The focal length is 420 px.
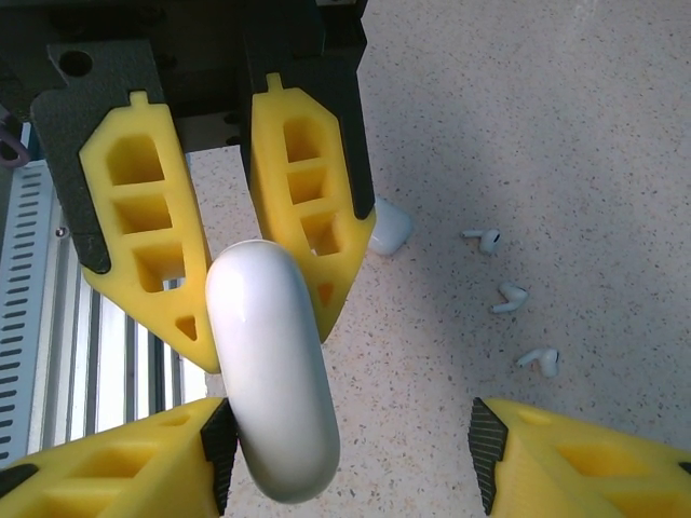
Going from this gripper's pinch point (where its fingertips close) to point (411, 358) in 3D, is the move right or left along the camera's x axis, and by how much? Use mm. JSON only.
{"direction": "right", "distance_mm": 50}

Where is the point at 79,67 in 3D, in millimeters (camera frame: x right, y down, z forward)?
(-58, -42, 90)

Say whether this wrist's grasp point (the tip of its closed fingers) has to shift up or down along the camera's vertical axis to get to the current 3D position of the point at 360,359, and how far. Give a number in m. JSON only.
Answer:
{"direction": "down", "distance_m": 0.042}

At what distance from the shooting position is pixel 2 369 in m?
0.334

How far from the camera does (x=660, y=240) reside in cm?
38.0

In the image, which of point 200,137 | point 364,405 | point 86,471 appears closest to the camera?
point 86,471

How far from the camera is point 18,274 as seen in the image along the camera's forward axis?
0.366 meters

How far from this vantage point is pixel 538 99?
44.9 cm

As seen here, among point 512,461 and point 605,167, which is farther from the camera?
point 605,167

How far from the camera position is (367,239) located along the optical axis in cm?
10.7

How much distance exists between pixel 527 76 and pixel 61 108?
19.28 inches

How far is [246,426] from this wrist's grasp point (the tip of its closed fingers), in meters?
0.023

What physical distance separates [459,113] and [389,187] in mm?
120

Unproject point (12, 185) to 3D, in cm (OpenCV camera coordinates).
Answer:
(-32.4, -7.6, 40.5)

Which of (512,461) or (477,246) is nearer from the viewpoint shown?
(512,461)

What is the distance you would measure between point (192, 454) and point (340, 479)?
26.3 cm

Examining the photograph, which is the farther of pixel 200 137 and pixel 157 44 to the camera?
pixel 200 137

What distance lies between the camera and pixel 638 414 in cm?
31.9

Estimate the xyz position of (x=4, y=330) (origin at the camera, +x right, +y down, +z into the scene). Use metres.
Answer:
(-0.284, 0.056, 0.347)

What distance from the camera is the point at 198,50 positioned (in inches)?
4.17

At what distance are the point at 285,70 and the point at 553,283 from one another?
33.3 cm

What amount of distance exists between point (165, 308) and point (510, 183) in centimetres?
37.8

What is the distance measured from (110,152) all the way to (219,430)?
0.203 ft

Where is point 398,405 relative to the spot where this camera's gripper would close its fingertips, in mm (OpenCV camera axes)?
(38, 74, 229)

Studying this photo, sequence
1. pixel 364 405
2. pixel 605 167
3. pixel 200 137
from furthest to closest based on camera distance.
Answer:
pixel 605 167, pixel 364 405, pixel 200 137

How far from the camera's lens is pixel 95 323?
349 millimetres

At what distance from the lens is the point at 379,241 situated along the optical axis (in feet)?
1.186
